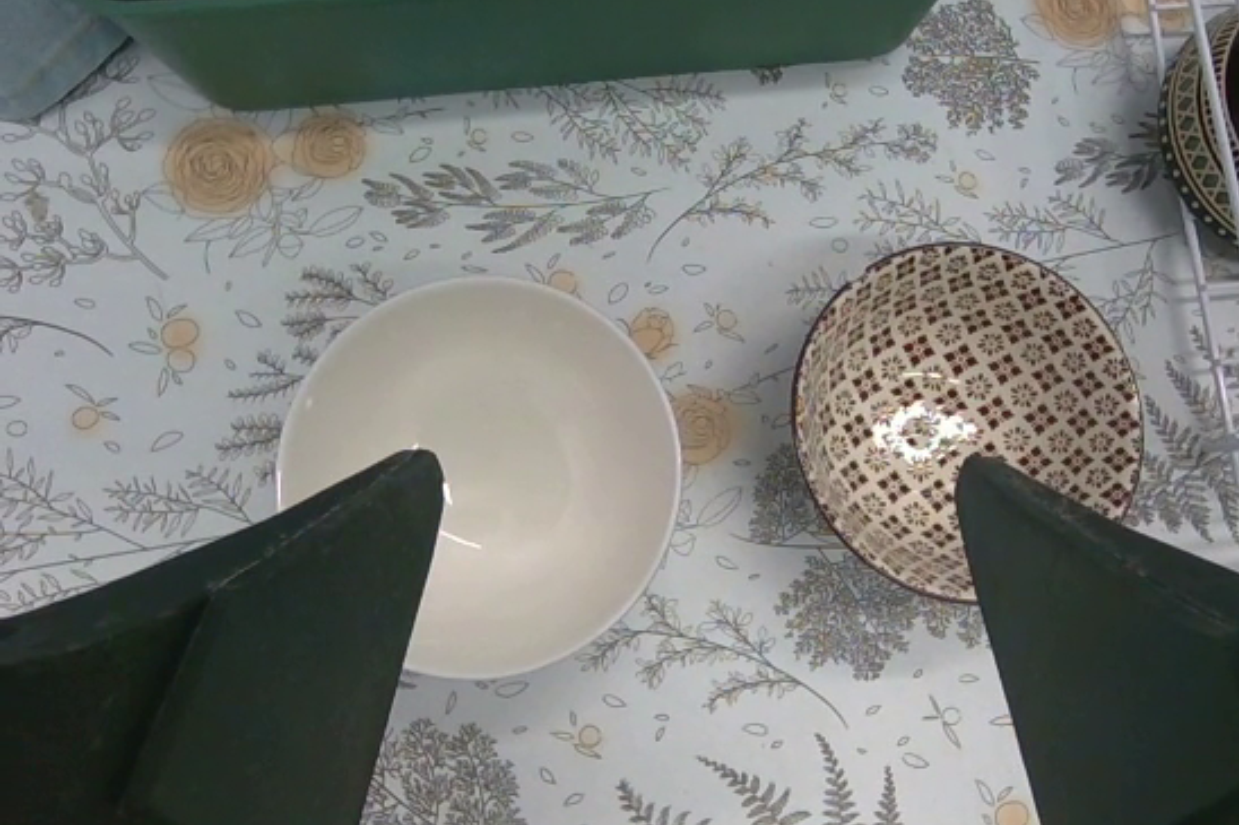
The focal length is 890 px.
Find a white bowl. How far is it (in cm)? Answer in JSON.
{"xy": [546, 417], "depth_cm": 32.2}
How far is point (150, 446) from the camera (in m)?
0.310
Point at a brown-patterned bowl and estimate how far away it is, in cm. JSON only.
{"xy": [957, 351], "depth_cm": 33.0}
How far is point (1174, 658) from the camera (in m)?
0.083
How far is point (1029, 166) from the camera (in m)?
0.367
